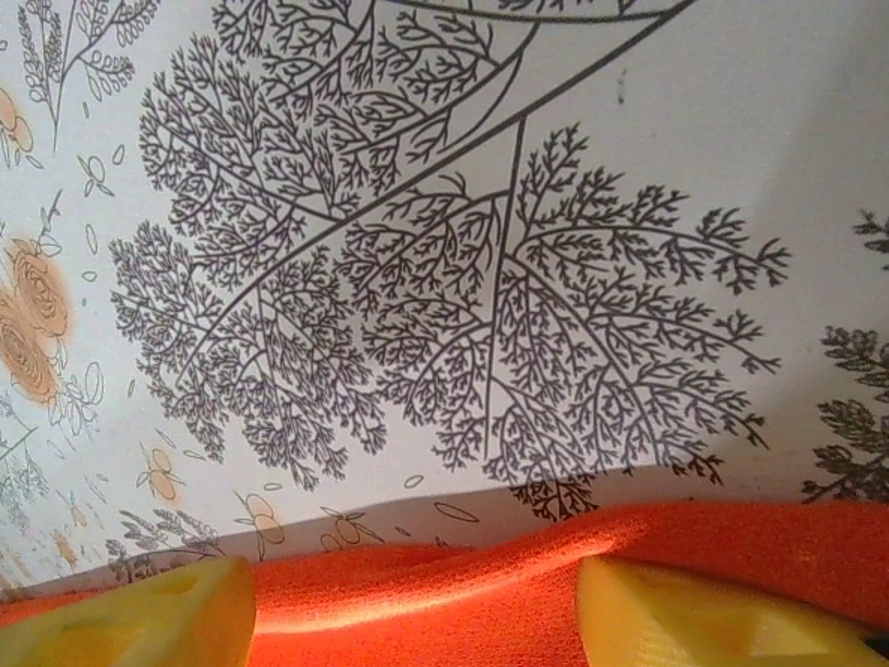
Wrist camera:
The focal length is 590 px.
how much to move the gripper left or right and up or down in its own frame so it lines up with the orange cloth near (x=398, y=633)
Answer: Go 0.4 cm to the left and 3.4 cm down.
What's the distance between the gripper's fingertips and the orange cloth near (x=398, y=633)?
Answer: Around 3.9 cm to the orange cloth near (x=398, y=633).
